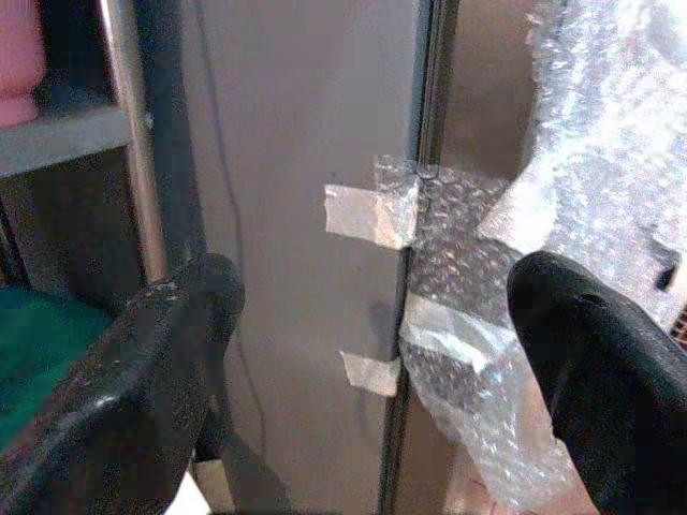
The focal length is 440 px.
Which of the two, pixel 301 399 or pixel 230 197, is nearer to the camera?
pixel 230 197

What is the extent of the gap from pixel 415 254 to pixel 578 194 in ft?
0.337

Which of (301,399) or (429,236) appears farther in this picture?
(301,399)

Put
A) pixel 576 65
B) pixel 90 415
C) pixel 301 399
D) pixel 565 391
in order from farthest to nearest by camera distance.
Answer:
pixel 301 399
pixel 576 65
pixel 565 391
pixel 90 415

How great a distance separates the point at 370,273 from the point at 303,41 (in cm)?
16.4

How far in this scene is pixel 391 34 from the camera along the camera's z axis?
245 mm

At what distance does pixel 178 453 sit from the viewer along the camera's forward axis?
7.0cm

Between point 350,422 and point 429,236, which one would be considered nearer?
point 429,236

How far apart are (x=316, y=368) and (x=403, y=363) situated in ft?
0.359

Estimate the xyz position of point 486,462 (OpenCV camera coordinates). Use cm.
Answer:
(10.8, 16.2, 33.8)

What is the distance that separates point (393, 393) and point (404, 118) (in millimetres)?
232

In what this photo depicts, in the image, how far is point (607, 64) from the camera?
21.8 centimetres

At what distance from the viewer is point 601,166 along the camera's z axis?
0.243 meters

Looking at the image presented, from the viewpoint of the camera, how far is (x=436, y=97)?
0.246 m

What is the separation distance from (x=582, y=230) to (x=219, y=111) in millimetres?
272

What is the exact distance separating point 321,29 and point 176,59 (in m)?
0.137

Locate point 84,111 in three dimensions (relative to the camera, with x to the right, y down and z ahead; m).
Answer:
(-0.179, -0.098, 0.295)

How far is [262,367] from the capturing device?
18.95 inches

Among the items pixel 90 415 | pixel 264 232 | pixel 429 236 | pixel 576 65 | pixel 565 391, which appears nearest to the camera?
pixel 90 415

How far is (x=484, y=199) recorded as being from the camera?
0.249m

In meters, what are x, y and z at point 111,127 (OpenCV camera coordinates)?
(-0.168, -0.091, 0.309)

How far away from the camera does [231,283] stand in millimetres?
92

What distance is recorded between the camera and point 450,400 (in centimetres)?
30.6
